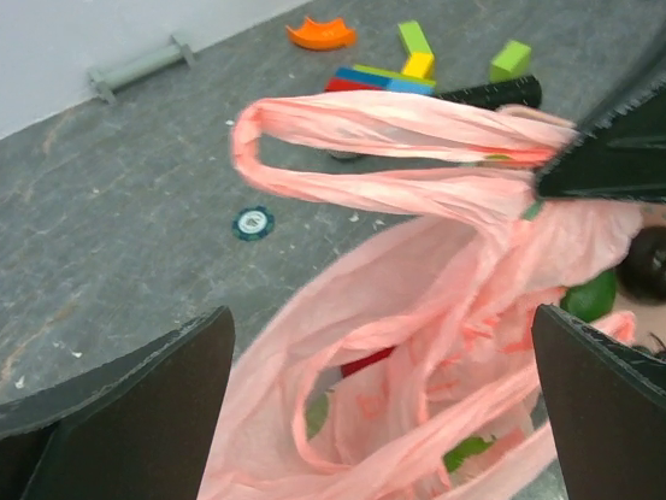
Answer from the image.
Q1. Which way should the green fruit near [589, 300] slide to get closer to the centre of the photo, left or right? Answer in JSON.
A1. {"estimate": "left"}

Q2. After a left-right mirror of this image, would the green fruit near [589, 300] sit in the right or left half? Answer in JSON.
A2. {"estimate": "left"}

